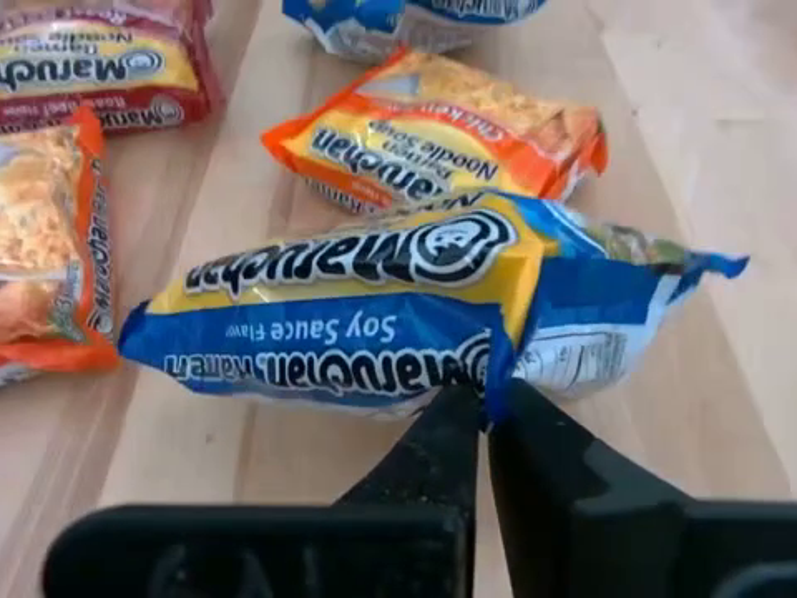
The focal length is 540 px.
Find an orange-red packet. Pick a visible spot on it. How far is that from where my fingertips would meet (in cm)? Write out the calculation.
Where the fingertips would meet: at (473, 394), depth ≈ 10.9 cm
Orange-red packet: at (430, 132), depth ≈ 24.2 cm
Forward = object depth - fingertip depth = 24.2 - 10.9 = 13.3 cm
Right of the fingertips ≈ -0.6 cm
Down from the fingertips ≈ -9.6 cm
Total distance = sqrt(forward^2 + right^2 + down^2) = sqrt(13.3^2 + (-0.6)^2 + (-9.6)^2) = 16.4 cm
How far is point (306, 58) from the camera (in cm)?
33.6
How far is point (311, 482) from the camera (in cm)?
17.9
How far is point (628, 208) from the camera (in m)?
0.260
